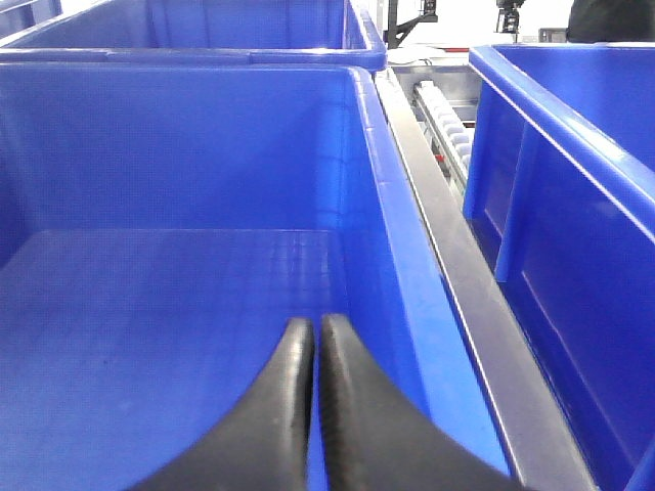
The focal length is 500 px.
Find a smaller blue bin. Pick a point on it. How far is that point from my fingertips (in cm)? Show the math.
Where the fingertips would meet: at (316, 349), depth: about 12.0 cm
Smaller blue bin: at (239, 31), depth: about 83.8 cm
Forward = object depth - fingertip depth = 83.8 - 12.0 = 71.8 cm
Right of the fingertips: about -12.6 cm
Down from the fingertips: about -35.0 cm
Distance = sqrt(forward^2 + right^2 + down^2) = sqrt(71.8^2 + (-12.6)^2 + (-35.0)^2) = 80.9 cm
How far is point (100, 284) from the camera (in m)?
0.42
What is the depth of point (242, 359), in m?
0.35
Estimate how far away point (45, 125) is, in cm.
43.4
